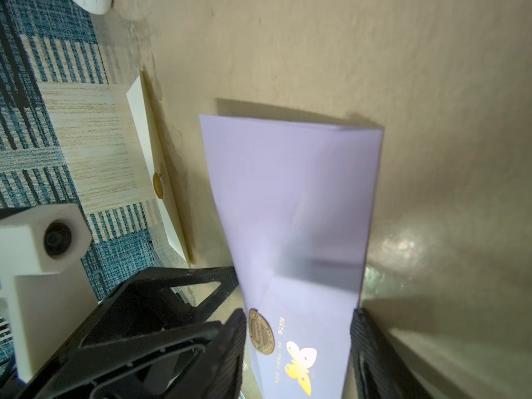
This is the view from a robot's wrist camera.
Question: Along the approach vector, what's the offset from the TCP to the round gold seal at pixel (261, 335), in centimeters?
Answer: 4.3 cm in the pointing direction.

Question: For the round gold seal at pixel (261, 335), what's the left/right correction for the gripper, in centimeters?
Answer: Looks like 2.8 cm left.

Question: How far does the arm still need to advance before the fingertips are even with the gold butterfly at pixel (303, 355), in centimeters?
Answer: 1.8 cm.

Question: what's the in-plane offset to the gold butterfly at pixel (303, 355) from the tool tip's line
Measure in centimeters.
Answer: Move 0.2 cm right and 5.0 cm down.

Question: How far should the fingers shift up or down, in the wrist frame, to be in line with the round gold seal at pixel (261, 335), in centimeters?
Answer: It's 7.0 cm down.

